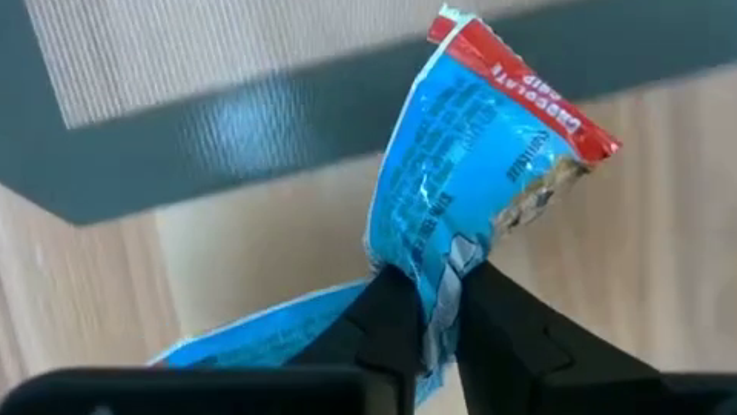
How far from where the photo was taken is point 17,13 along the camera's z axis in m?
0.128

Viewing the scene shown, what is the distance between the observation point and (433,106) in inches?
3.65

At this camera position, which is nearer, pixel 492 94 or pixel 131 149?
pixel 492 94

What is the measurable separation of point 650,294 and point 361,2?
0.109 meters

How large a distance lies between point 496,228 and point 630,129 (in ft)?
0.203

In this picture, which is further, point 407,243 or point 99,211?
point 99,211

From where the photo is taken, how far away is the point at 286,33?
12.6 cm

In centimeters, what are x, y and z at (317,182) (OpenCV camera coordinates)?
(-1.3, -0.7, 13.1)

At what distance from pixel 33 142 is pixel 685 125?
171 millimetres

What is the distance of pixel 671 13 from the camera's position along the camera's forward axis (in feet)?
0.394

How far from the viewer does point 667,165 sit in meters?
0.126

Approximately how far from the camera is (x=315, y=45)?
126 mm

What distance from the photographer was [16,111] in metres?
0.132

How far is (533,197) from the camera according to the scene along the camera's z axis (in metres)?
0.089

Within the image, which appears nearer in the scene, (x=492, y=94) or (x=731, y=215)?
(x=492, y=94)

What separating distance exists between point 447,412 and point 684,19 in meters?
0.122

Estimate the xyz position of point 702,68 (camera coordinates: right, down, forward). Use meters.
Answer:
(0.086, -0.036, 0.122)
